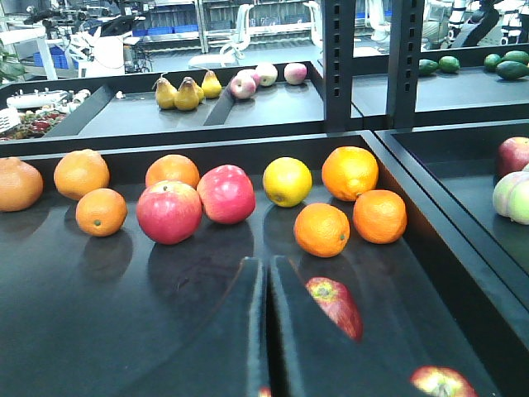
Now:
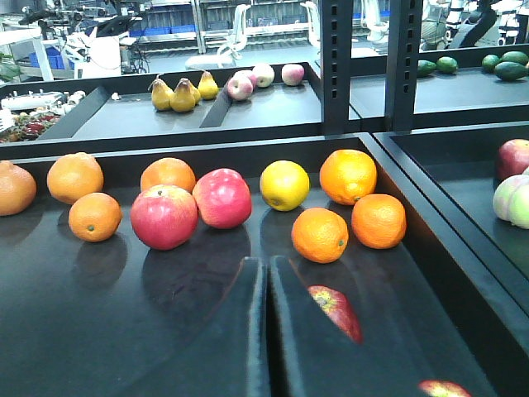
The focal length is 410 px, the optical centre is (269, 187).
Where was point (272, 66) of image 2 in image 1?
[275, 65]
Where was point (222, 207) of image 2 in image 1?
[226, 202]
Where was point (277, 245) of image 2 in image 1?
[279, 240]
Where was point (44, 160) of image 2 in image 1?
[50, 157]
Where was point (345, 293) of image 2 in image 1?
[347, 284]
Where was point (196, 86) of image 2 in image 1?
[199, 85]
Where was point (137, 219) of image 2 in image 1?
[143, 214]
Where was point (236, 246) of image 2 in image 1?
[240, 240]
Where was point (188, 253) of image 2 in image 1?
[193, 247]
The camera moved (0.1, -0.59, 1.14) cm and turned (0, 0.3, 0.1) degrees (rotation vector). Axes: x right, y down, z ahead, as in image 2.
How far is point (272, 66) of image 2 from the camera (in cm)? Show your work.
Same point in image 1: (275, 65)
Lens distortion: small
Without the rotation = (275, 65) rotated by (0, -0.3, -0.1) degrees = (273, 65)
Shift in x = 273 - 272 = 1 px, too small to triangulate
Depth by eye ≈ 142.9 cm
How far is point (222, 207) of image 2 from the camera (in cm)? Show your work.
Same point in image 1: (226, 202)
Lens distortion: small
Without the rotation = (226, 202) rotated by (0, -0.3, -0.1) degrees = (224, 202)
Shift in y = 202 - 207 = -5 px, too small to triangulate
Depth by eye ≈ 60.4 cm
